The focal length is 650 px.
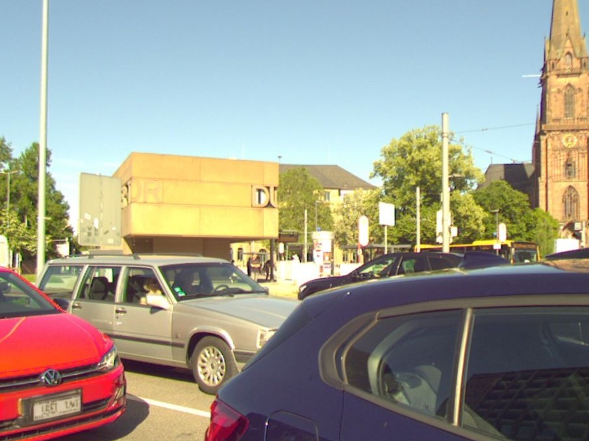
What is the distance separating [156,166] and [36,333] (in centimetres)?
3425

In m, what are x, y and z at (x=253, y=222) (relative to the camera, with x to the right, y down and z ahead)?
(-2.53, 0.12, 40.32)

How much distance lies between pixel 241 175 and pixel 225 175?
1.00 metres

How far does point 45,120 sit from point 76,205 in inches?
130

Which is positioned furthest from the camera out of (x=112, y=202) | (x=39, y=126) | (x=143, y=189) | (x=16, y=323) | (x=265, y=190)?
(x=265, y=190)

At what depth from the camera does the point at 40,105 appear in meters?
16.5

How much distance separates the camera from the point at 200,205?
39185mm

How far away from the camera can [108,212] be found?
50.2 ft

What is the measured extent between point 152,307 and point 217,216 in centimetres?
3237

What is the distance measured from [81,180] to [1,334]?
409 inches

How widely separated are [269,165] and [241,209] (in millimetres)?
3315

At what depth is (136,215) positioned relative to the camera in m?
37.5

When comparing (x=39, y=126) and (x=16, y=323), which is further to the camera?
(x=39, y=126)

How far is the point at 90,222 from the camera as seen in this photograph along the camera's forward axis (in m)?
14.8

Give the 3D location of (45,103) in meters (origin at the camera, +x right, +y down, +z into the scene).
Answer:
(-6.32, -2.88, 16.61)

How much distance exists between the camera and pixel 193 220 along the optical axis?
128 ft

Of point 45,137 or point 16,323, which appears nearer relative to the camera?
point 16,323

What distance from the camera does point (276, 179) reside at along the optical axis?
41.1 metres

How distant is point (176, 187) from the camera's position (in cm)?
3868

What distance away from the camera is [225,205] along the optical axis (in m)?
39.7

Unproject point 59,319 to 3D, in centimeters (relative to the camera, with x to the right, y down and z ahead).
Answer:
(-196, 80, 541)

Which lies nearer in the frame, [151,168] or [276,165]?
[151,168]

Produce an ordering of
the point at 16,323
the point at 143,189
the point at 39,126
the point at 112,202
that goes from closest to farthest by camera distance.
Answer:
the point at 16,323
the point at 112,202
the point at 39,126
the point at 143,189
